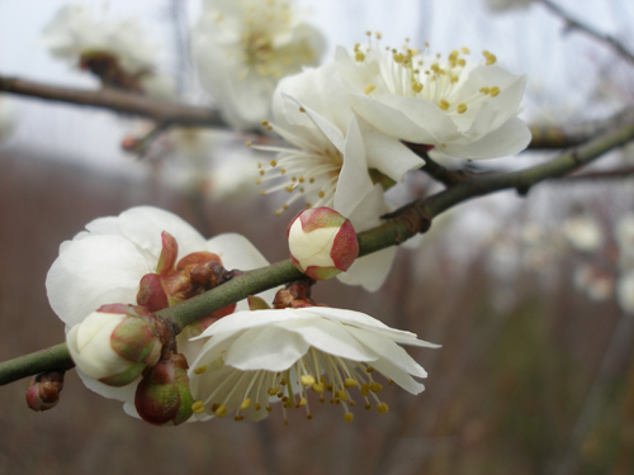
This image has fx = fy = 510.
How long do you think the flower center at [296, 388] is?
Approximately 2.1 centimeters.
